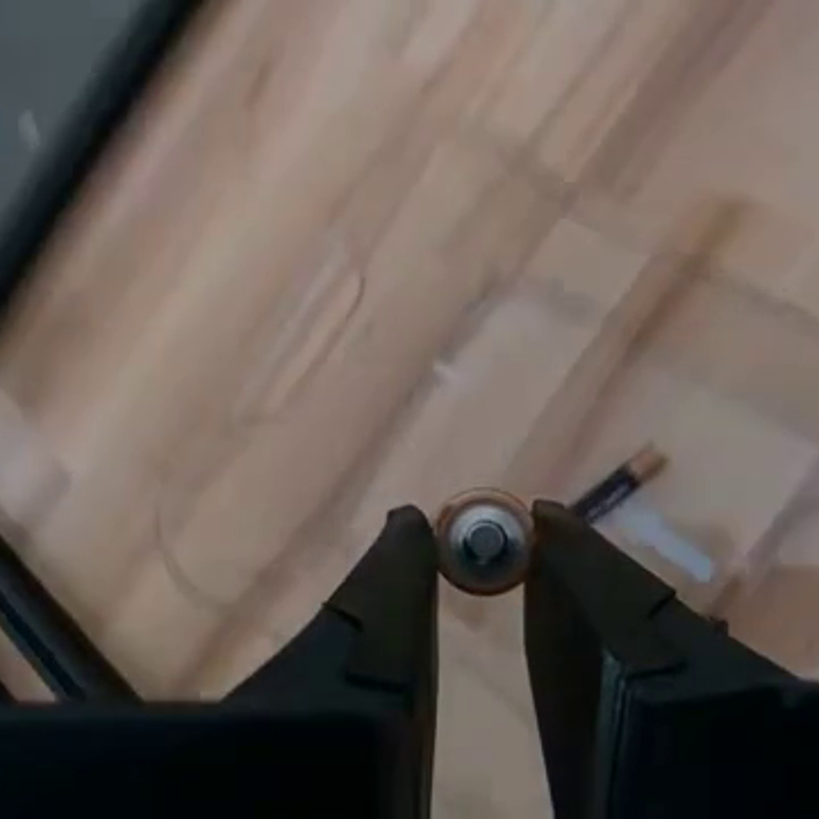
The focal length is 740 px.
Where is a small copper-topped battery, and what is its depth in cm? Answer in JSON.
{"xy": [485, 522], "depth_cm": 9.4}
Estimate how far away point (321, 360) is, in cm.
34.6
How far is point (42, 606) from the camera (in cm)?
37.6
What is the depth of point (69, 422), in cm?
39.9
